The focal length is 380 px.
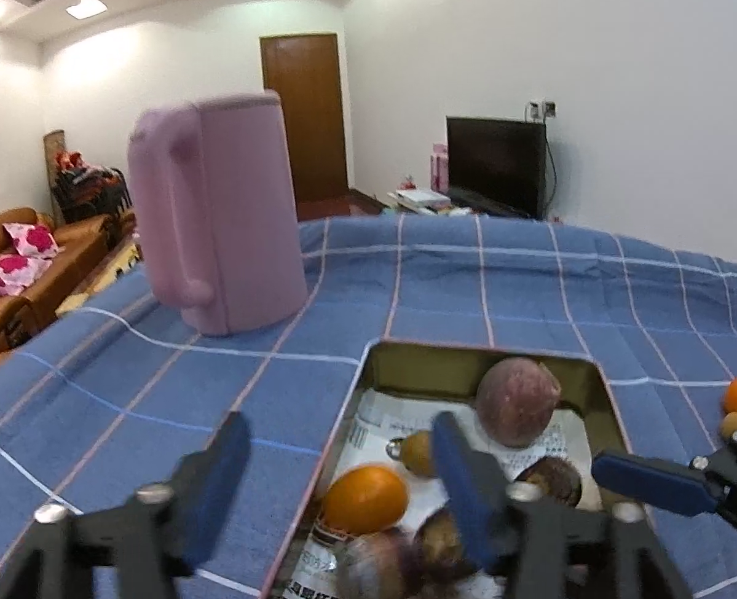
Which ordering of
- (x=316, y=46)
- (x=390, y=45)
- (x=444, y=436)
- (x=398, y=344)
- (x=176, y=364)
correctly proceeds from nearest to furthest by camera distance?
(x=444, y=436) → (x=398, y=344) → (x=176, y=364) → (x=390, y=45) → (x=316, y=46)

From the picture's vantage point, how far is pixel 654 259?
0.356 metres

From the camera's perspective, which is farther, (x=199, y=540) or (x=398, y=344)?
(x=398, y=344)

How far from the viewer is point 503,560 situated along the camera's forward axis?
0.061 m

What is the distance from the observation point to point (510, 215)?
1685 millimetres

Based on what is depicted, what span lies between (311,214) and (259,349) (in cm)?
369.2

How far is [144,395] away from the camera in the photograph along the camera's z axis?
0.248m

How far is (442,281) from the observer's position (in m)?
0.393

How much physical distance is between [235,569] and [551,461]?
0.162m

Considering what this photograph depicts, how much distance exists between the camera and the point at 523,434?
0.188 meters

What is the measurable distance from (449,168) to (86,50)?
4.139 m

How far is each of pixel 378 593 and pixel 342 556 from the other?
0.077ft

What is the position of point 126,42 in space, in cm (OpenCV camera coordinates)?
(-256.7, -294.1, 277.0)

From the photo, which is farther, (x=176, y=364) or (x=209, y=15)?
(x=209, y=15)

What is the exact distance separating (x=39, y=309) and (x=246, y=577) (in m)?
2.153

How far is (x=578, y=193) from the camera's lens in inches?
56.02

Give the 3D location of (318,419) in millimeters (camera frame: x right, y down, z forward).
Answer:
(-32, 77, 232)

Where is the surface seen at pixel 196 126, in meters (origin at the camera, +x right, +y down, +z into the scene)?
(-0.129, -0.136, 0.247)

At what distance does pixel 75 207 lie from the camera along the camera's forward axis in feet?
9.237

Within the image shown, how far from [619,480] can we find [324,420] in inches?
6.93

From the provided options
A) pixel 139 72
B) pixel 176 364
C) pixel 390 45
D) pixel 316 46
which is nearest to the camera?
pixel 176 364

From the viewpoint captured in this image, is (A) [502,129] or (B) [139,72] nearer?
(A) [502,129]

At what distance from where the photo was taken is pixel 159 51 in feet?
9.790
